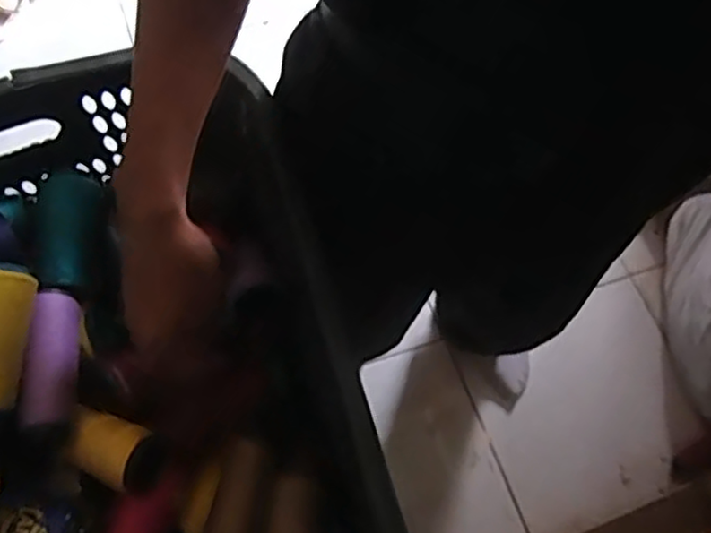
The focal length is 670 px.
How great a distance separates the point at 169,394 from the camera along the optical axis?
0.514m

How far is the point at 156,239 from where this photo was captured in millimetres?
402

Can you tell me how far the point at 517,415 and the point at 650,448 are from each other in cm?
23.4

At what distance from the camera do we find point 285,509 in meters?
0.549

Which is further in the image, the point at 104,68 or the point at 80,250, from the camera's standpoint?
the point at 80,250

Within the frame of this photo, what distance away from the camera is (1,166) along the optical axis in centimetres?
52.9

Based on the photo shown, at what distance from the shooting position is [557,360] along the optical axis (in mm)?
1315

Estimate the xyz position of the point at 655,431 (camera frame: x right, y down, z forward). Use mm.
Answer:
(523, 289, 1308)

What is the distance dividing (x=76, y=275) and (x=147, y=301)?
16.2 centimetres

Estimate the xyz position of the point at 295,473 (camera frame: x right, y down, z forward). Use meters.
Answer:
(-0.053, 0.171, 0.568)

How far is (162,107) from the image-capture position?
0.389 meters

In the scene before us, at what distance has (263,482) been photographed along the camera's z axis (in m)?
0.547

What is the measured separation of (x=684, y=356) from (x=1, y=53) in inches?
59.28

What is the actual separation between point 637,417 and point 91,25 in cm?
141.4

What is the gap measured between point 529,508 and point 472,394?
201 mm

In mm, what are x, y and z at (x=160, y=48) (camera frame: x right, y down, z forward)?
(-117, -131, 382)

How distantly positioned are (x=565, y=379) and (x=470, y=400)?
18.4 centimetres

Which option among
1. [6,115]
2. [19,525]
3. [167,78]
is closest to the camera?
[167,78]

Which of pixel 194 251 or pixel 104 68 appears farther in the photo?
pixel 104 68

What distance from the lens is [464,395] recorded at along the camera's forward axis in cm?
127.1

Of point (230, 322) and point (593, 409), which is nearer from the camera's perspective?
point (230, 322)

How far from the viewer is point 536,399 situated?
128.7cm

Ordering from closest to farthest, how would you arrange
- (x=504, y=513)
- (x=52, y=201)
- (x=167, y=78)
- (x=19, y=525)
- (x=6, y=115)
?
1. (x=167, y=78)
2. (x=19, y=525)
3. (x=6, y=115)
4. (x=52, y=201)
5. (x=504, y=513)
